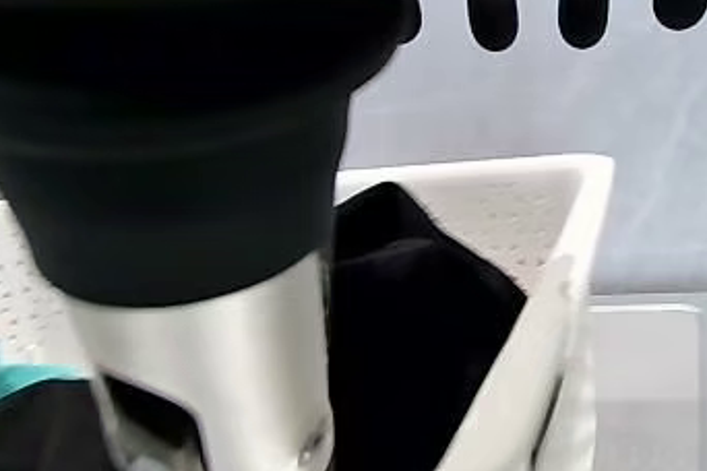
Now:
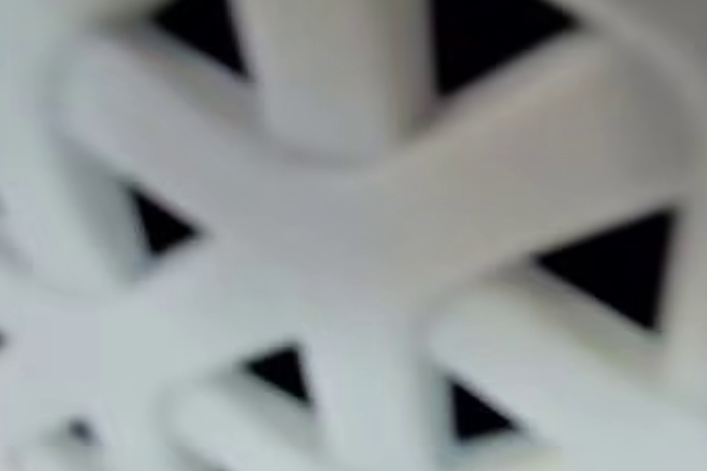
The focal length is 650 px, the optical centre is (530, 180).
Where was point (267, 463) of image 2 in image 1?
out of view
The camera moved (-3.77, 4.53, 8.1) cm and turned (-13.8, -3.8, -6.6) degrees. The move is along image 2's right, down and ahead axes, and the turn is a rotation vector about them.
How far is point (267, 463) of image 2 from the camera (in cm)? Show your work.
Same point in image 1: out of view, so can't triangulate
Depth ≈ 6.4 cm
